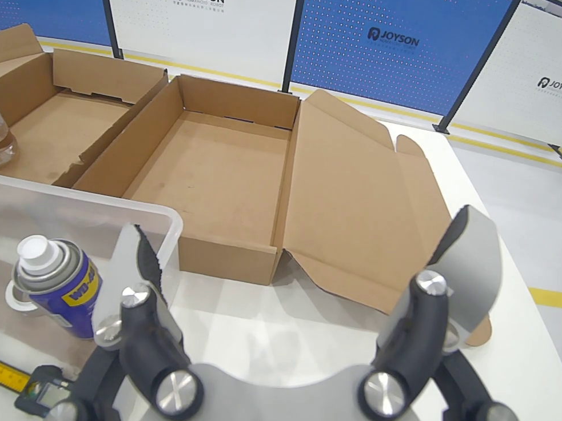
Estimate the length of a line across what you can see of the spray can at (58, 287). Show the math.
True size ≈ 4.5 cm
Opposite edges: (41, 307), (86, 255)
Size in the image = √((86 − 41)² + (307 − 255)²) = 69 px
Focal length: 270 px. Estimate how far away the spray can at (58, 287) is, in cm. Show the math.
Distance from the camera = focal length × true size ÷ size in the image = 270 × 4.5 ÷ 69 = 17.6 cm
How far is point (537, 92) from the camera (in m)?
2.11
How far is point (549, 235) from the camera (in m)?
1.65
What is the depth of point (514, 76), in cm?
206.3
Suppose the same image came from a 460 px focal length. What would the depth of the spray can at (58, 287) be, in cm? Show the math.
Distance from the camera = focal length × true size ÷ size in the image = 460 × 4.5 ÷ 69 = 30.0 cm
